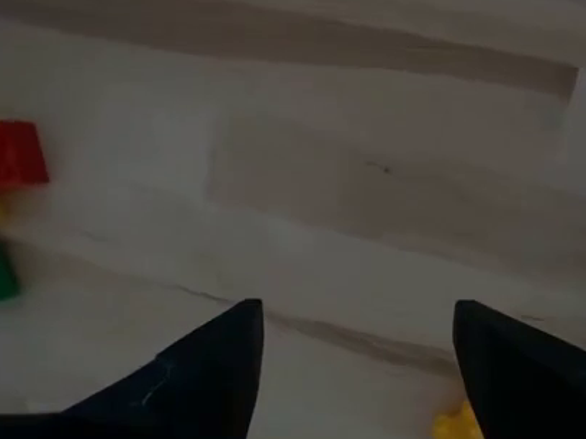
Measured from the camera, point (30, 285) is 26.2 centimetres away.
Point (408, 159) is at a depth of 20.9 centimetres.
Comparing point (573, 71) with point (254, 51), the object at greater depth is point (254, 51).
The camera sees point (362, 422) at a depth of 22.9 centimetres.
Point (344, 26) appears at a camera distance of 20.8 centimetres.
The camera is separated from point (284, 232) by 22.6 centimetres.
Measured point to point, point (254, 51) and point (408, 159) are 8.6 centimetres apart.
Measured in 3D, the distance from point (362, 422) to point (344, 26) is 18.9 centimetres.
